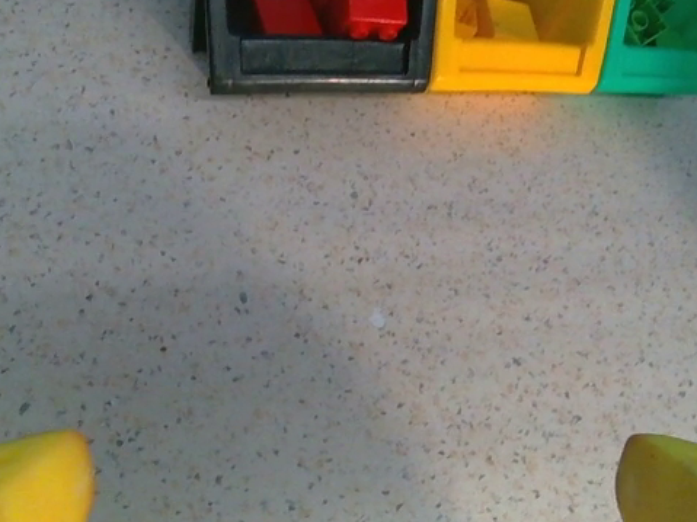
Of point (143, 233) and point (642, 89), the camera is farther from point (642, 89).
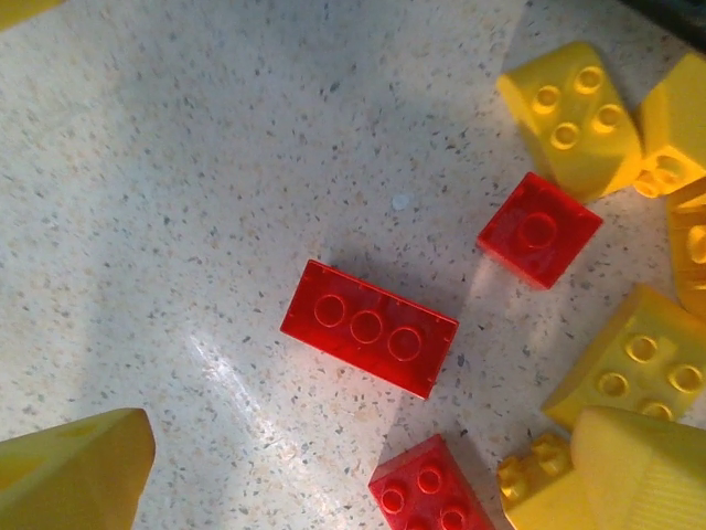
Of point (62, 315) and point (383, 267), the camera is farther from point (62, 315).
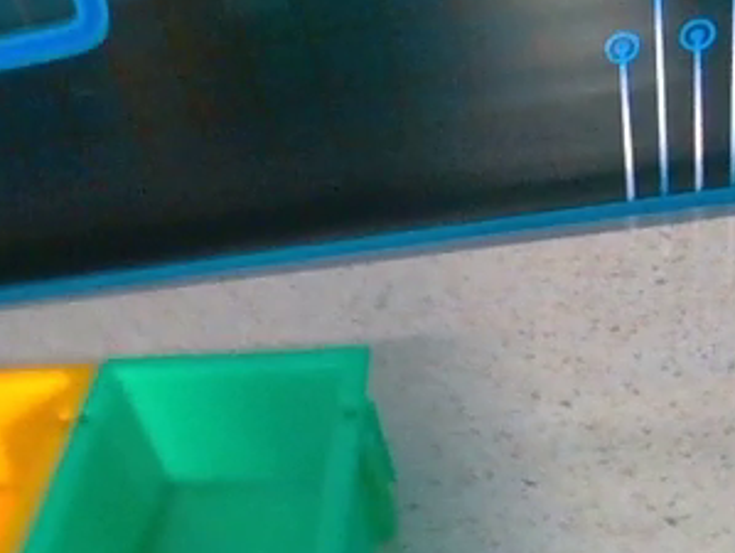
Of point (261, 379) and point (116, 3), the camera is farther from point (116, 3).
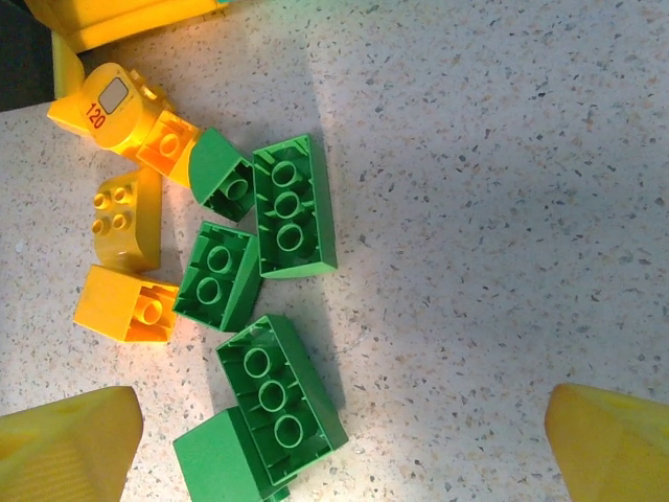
Of point (652, 461) and point (520, 35), the camera is farther from point (520, 35).
